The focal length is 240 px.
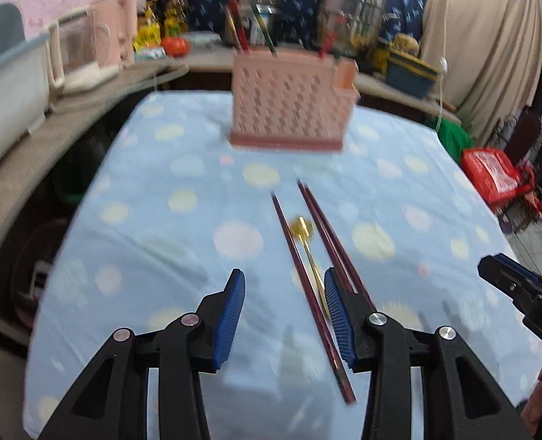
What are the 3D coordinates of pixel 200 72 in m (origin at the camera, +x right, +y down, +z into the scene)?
(-0.221, -0.444, 0.604)

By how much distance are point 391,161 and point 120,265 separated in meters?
0.43

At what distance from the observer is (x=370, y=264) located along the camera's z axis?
9.31 inches

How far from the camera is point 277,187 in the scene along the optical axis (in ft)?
0.99

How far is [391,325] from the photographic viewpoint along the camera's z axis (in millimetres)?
68

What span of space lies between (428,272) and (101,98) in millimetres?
609

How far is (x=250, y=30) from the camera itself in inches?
28.17

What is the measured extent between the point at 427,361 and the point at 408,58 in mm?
910

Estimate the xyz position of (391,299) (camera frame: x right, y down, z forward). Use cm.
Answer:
(11.9, 8.1, 20.9)

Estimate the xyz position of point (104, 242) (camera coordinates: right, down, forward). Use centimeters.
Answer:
(-18.4, 2.7, 21.8)

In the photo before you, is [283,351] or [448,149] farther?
[448,149]

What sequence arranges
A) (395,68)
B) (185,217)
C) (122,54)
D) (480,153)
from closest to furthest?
1. (185,217)
2. (122,54)
3. (395,68)
4. (480,153)

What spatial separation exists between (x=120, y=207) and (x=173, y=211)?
7.5 centimetres

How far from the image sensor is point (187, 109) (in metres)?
0.44

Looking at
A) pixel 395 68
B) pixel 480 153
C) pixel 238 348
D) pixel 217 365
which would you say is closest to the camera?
pixel 217 365

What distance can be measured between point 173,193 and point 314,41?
0.88 meters

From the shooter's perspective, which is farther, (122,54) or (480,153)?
(480,153)

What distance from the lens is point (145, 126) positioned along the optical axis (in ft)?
1.26

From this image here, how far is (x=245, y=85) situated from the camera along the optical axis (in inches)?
11.23

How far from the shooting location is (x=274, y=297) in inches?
8.10

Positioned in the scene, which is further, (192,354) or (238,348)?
(238,348)

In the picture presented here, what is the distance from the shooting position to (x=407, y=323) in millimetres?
191

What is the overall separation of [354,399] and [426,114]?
102.4 cm
